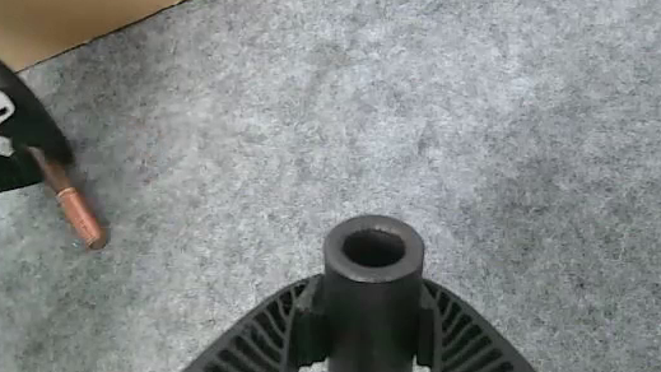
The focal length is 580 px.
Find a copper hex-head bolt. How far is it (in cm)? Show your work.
Pixel: (78, 213)
Edges: (36, 148), (101, 248)
Size in pixels = √((101 − 36)² + (248 − 148)²) = 119 px
Actual size ≈ 5.2 cm
Distance = focal length × actual size ÷ size in pixels = 580 × 5.2 ÷ 119 = 25.3 cm
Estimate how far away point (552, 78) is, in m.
0.23
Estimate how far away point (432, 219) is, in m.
0.22
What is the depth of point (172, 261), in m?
0.24
